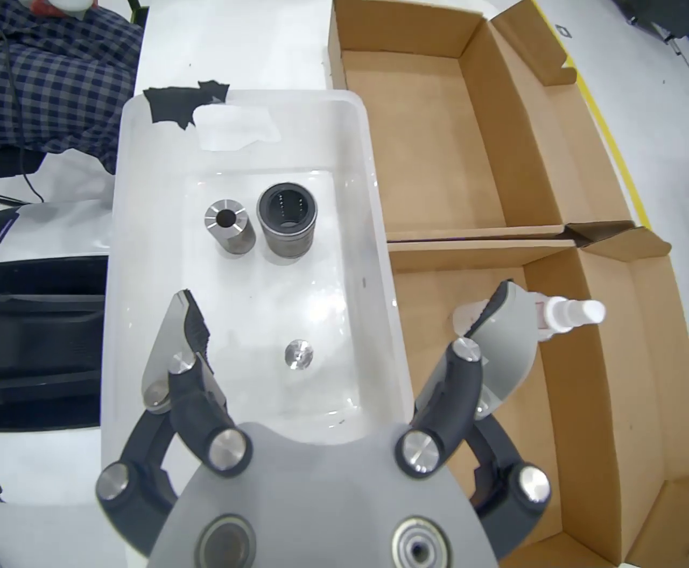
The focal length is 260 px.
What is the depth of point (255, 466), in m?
0.06
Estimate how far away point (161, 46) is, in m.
0.32
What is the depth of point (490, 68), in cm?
32.2
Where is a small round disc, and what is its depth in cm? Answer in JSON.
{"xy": [298, 356], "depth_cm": 25.7}
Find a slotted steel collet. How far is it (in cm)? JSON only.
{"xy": [229, 225], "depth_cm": 24.4}
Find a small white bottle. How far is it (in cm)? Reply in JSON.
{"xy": [571, 315], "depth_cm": 16.2}
